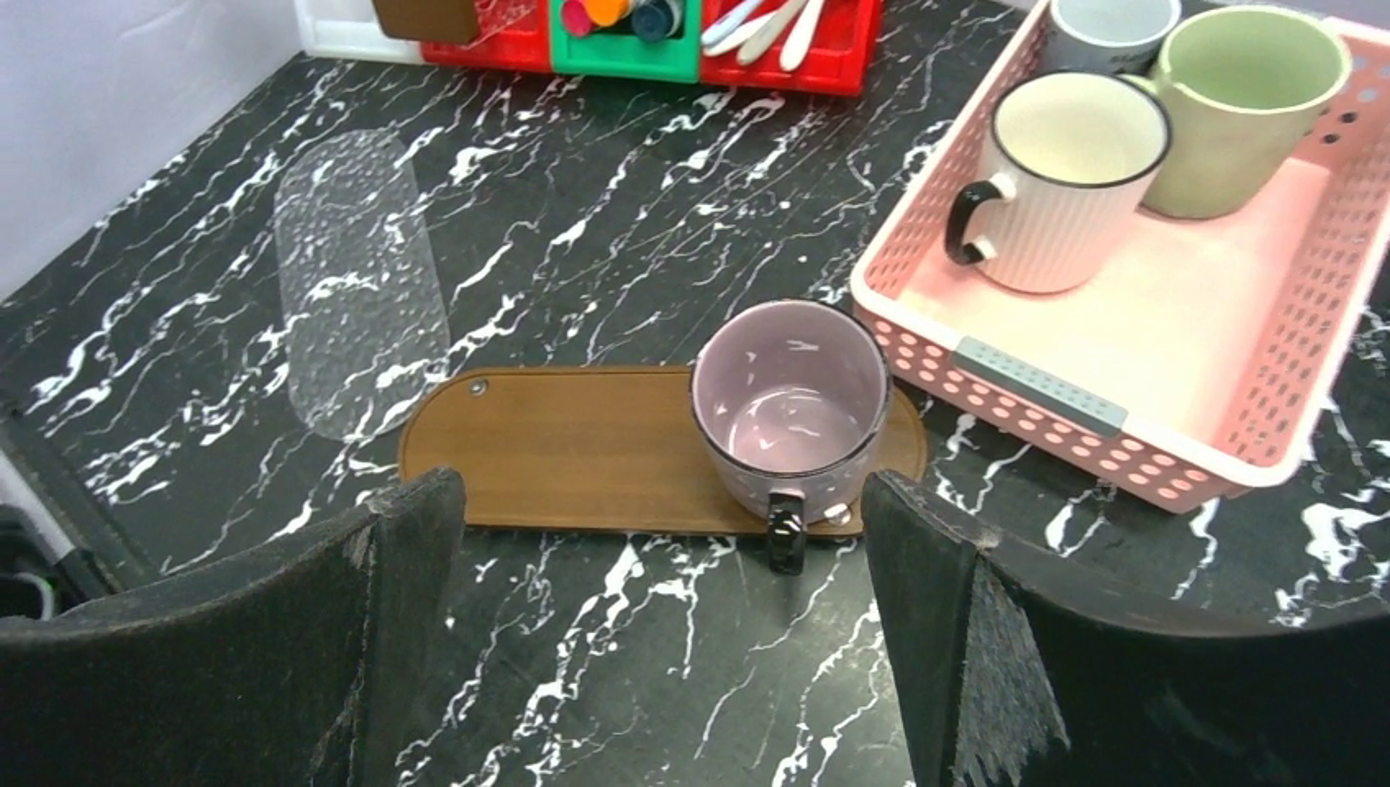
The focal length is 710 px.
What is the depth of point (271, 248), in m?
0.56
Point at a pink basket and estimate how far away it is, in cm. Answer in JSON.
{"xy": [1156, 373], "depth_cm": 40.5}
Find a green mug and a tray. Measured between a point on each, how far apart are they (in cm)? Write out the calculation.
Green mug: pixel (1253, 66), depth ≈ 40.0 cm
Tray: pixel (571, 446), depth ≈ 41.5 cm
Difference in the image plane ≈ 44.7 cm
Depth difference = 41.5 - 40.0 = 1.5 cm
Straight-line distance = √(difference in the image plane² + depth difference²) = √(44.7² + 1.5²) = 44.7 cm
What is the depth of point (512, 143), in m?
0.57
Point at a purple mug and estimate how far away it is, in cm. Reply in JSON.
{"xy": [789, 381], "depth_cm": 39.0}
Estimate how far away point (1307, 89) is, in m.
0.39
